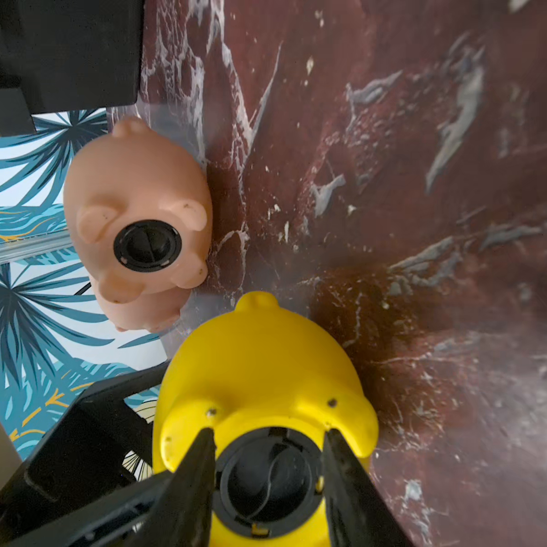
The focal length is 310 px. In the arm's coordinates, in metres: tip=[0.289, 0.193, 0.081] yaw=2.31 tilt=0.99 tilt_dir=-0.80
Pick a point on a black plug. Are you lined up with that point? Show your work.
Black plug: at (268, 477)
Going straight down, the gripper lands at: (323, 409)
Offset right in the image ≈ -0.006 m
Offset up in the image ≈ -0.029 m
Image right, in the arm's axes = (cos(yaw), sin(yaw)) = (cos(2.31), sin(2.31)) = (-0.674, 0.739)
Image up, in the arm's axes = (-sin(yaw), cos(yaw)) = (-0.739, -0.674)
Move = offset right × image right + offset up × image up = -0.006 × (-0.674, 0.739) + (-0.029) × (-0.739, -0.674) = (0.025, 0.015) m
New position = tip + move = (0.289, 0.193) + (0.025, 0.015) = (0.314, 0.208) m
Distance to move = √(0.025² + 0.015²) = 0.029 m
Lined up (within 0.02 m)? 0.029 ≥ 0.02, so no
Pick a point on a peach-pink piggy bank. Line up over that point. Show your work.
Peach-pink piggy bank: at (140, 190)
Going straight down, the gripper lands at: (323, 409)
Offset right in the image ≈ -0.150 m
Offset up in the image ≈ 0.041 m
Image right, in the arm's axes = (cos(yaw), sin(yaw)) = (cos(2.31), sin(2.31)) = (-0.674, 0.739)
Image up, in the arm's axes = (-sin(yaw), cos(yaw)) = (-0.739, -0.674)
Move = offset right × image right + offset up × image up = -0.150 × (-0.674, 0.739) + 0.041 × (-0.739, -0.674) = (0.071, -0.138) m
New position = tip + move = (0.289, 0.193) + (0.071, -0.138) = (0.360, 0.055) m
Distance to move = √(0.071² + (-0.138)²) = 0.155 m
Already lined up (within 0.02 m)? 0.155 ≥ 0.02, so no
